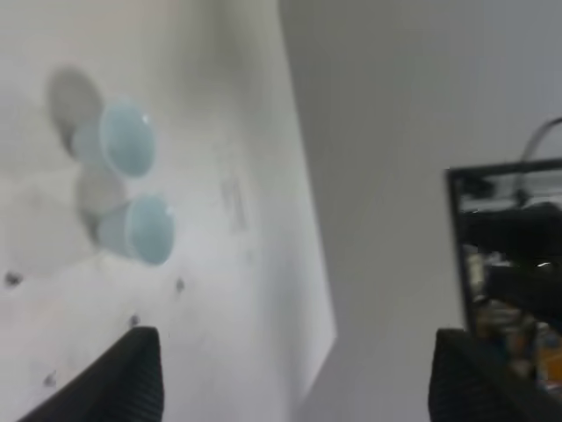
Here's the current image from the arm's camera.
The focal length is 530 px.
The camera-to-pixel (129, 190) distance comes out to 0.43 meters.
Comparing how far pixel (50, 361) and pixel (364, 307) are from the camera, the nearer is pixel (50, 361).
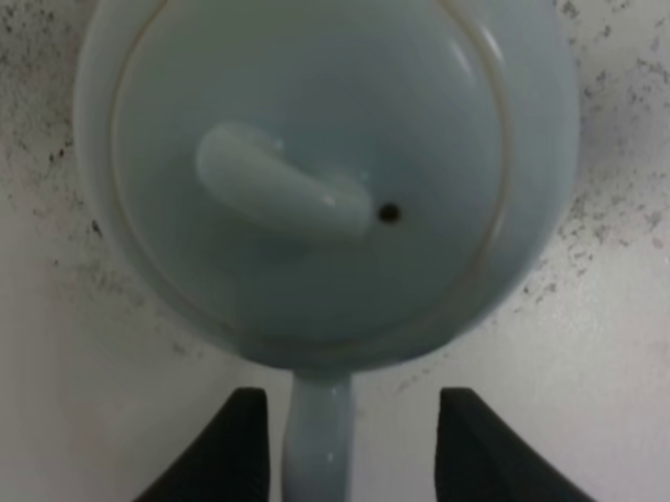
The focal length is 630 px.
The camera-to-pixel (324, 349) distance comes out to 0.08 meters.
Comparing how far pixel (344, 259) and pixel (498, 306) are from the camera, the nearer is pixel (344, 259).
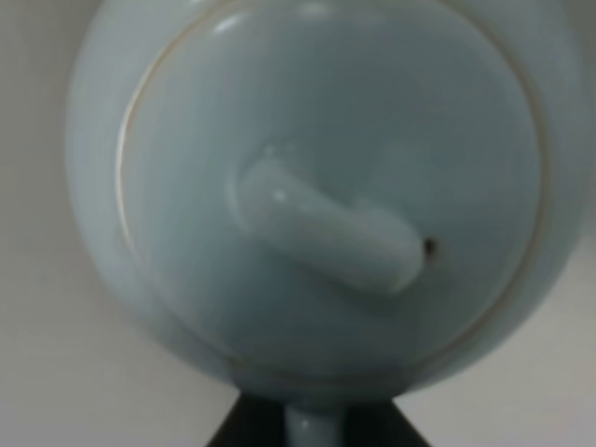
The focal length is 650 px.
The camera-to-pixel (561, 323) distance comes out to 0.19 meters.
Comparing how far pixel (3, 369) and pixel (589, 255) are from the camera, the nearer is pixel (589, 255).
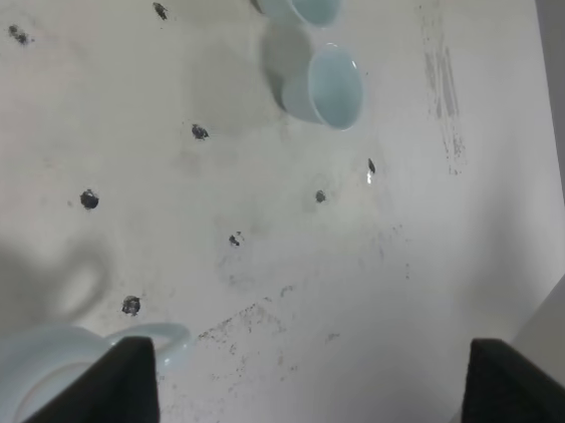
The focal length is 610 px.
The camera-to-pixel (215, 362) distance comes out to 0.37 meters.
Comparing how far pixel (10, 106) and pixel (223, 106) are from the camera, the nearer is pixel (10, 106).
